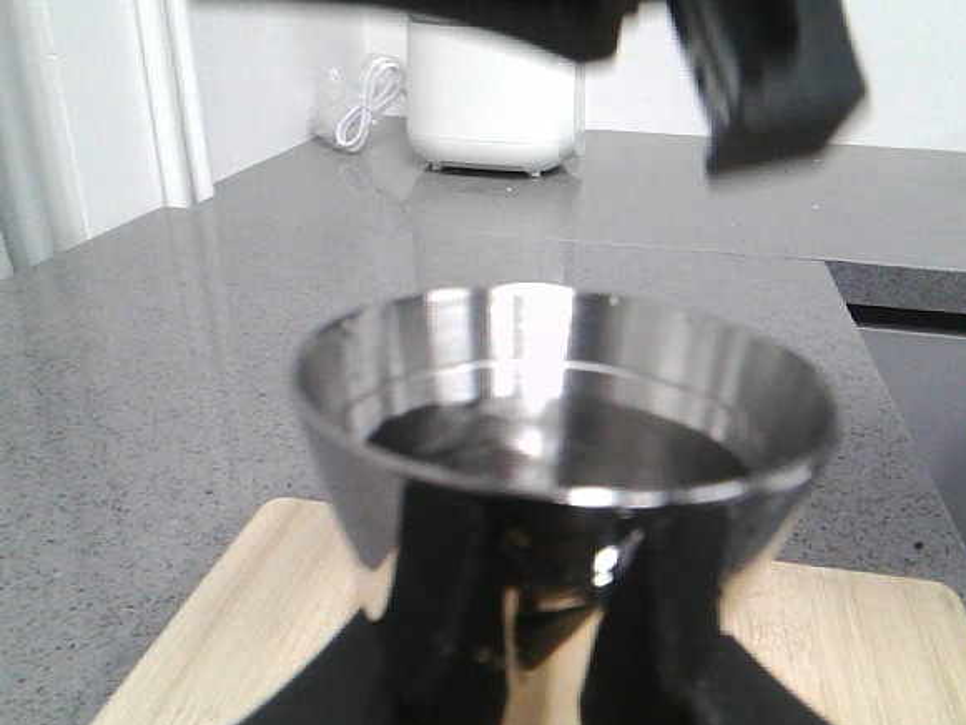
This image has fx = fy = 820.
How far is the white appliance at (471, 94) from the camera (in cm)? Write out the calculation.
Physical size: about 20.3 cm
Opposite edges: (405, 89), (583, 104)
Apparent size = sqrt((583 - 405)^2 + (104 - 89)^2) = 179 px
Distance from the camera = focal length * physical size / apparent size = 820 * 20.3 / 179 = 93.0 cm
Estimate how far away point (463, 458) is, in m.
0.146
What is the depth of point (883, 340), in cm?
73.8
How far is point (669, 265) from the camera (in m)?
0.696
